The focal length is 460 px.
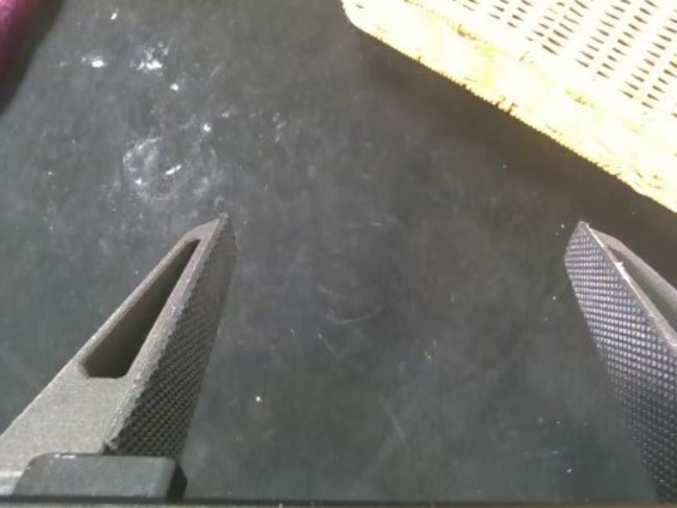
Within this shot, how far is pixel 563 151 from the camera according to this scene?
0.251 meters

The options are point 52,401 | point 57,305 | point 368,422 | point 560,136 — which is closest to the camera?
point 52,401

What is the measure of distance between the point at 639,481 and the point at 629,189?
0.505 ft

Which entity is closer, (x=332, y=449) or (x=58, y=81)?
(x=332, y=449)

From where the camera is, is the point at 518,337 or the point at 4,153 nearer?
the point at 518,337

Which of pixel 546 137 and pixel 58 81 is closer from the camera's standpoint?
pixel 546 137

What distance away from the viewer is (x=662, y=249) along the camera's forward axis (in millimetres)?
233

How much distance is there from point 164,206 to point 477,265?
20.5 centimetres

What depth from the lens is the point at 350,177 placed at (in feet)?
0.923

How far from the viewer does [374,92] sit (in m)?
0.283

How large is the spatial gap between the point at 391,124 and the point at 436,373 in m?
0.150

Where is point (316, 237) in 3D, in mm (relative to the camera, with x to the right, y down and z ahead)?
(-13, -10, 283)

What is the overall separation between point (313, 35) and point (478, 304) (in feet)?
0.651

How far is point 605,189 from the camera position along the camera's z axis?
0.243 metres

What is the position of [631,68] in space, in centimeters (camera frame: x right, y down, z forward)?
(16.1, -10.2, 24.1)

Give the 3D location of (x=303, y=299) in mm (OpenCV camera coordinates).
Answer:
(-20, 28, 281)

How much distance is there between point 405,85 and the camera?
0.914 ft

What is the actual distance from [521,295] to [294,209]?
144mm

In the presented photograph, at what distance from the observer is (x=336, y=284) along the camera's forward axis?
0.909ft

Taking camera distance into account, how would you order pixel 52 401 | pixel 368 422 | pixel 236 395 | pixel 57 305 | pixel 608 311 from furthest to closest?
pixel 57 305, pixel 236 395, pixel 368 422, pixel 608 311, pixel 52 401

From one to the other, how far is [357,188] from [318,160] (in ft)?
0.104

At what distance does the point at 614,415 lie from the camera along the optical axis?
0.758 ft

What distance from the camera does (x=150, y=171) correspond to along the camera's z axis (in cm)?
31.6
